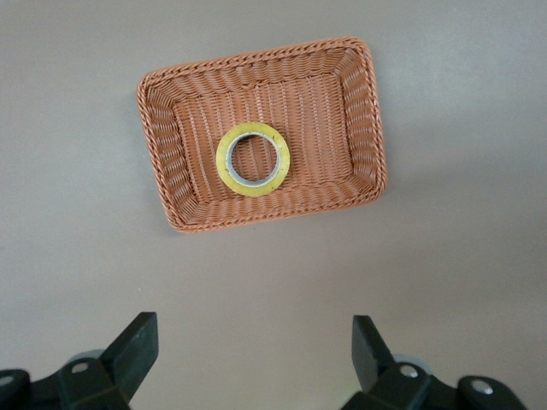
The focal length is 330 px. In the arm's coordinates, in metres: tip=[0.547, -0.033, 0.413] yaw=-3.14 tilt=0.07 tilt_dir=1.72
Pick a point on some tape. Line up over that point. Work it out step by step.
Tape: at (252, 161)
Spot straight below the gripper: (267, 212)
Gap right in the image ≈ -0.024 m
Gap up in the image ≈ 0.080 m
Image right, in the arm's axes = (cos(yaw), sin(yaw)) = (cos(-3.14), sin(-3.14)) = (-1.000, -0.002)
Image up, in the arm's axes = (-sin(yaw), cos(yaw)) = (0.002, -1.000)
Move = gap right × image right + gap up × image up = -0.024 × (-1.000, -0.002) + 0.080 × (0.002, -1.000) = (0.024, -0.080) m
Target = tip + move = (0.547, -0.033) + (0.024, -0.080) = (0.571, -0.113) m
Distance to move = √(0.024² + (-0.080)²) = 0.084 m
Lined up already (within 0.02 m)? 0.084 ≥ 0.02, so no
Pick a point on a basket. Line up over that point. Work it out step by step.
Basket: at (161, 144)
Spot straight below the gripper: (267, 212)
Gap right in the image ≈ -0.160 m
Gap up in the image ≈ 0.108 m
Image right, in the arm's axes = (cos(yaw), sin(yaw)) = (cos(-3.14), sin(-3.14)) = (-1.000, -0.002)
Image up, in the arm's axes = (-sin(yaw), cos(yaw)) = (0.002, -1.000)
Move = gap right × image right + gap up × image up = -0.160 × (-1.000, -0.002) + 0.108 × (0.002, -1.000) = (0.160, -0.108) m
Target = tip + move = (0.547, -0.033) + (0.160, -0.108) = (0.707, -0.141) m
Distance to move = √(0.160² + (-0.108)²) = 0.193 m
Lined up already (within 0.02 m)? 0.193 ≥ 0.02, so no
